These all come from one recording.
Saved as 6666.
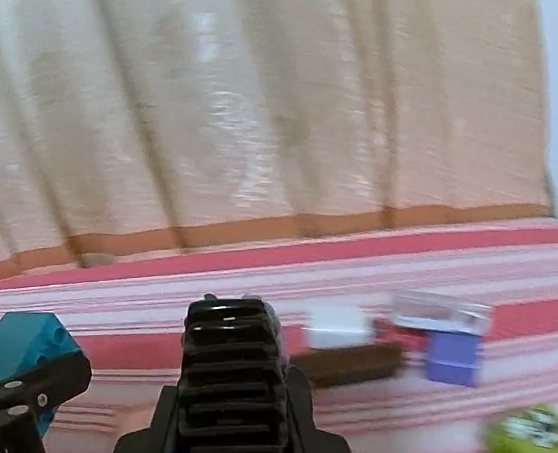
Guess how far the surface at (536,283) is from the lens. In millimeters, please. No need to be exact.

about 372 millimeters

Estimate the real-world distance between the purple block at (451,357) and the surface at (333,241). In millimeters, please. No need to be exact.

about 262 millimeters

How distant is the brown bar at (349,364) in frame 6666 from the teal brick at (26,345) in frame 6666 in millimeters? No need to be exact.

about 205 millimeters

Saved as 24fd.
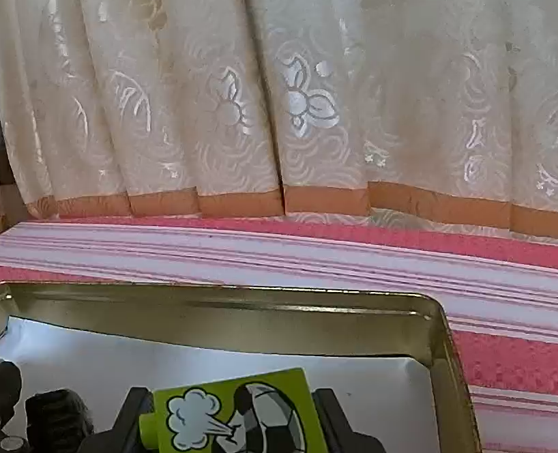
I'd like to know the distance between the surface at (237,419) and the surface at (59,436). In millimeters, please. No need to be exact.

about 90 millimeters

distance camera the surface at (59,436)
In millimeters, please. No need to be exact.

about 127 millimeters

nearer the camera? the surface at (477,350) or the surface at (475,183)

the surface at (477,350)

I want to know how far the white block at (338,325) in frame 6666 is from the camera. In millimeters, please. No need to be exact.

about 309 millimeters

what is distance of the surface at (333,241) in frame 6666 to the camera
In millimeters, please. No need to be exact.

about 508 millimeters

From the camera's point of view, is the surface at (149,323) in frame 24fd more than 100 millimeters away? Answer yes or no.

yes

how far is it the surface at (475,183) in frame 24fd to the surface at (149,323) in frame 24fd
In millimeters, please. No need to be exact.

about 327 millimeters

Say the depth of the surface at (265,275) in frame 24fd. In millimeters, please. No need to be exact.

about 341 millimeters

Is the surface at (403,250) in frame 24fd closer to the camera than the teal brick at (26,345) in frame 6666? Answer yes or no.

no

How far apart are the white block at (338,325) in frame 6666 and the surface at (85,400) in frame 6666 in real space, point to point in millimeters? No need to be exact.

about 203 millimeters

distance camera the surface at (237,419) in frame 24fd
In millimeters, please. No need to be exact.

about 87 millimeters

